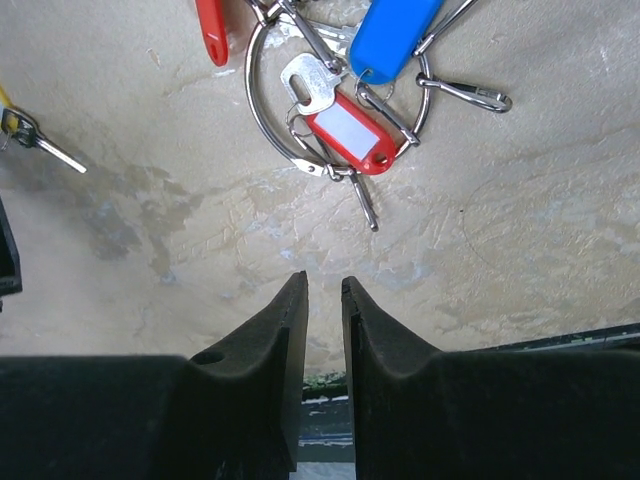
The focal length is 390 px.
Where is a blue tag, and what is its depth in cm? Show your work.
Pixel: (392, 30)
Edge pixels: (365, 18), (415, 47)
Apparent span = √((415 - 365)² + (47 - 18)²) = 58 px
Physical span ≈ 2.2 cm
Depth = focal length × physical span / apparent span = 390 × 2.2 / 58 = 14.8 cm
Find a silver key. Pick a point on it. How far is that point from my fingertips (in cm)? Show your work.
Where the fingertips would meet: at (323, 287), depth ≈ 15.0 cm
Silver key: at (307, 67), depth ≈ 17.1 cm
Forward = object depth - fingertip depth = 17.1 - 15.0 = 2.1 cm
Right of the fingertips ≈ -0.7 cm
Down from the fingertips ≈ -9.4 cm
Distance = √(forward² + right² + down²) = √(2.1² + (-0.7)² + (-9.4)²) = 9.7 cm
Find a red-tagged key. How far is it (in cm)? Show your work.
Pixel: (343, 125)
Edge pixels: (324, 110), (390, 166)
Apparent span = √((390 - 324)² + (166 - 110)²) = 87 px
Physical span ≈ 4.0 cm
Depth = focal length × physical span / apparent span = 390 × 4.0 / 87 = 17.9 cm
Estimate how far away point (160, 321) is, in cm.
34.9
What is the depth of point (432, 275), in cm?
23.2
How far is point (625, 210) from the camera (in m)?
0.177
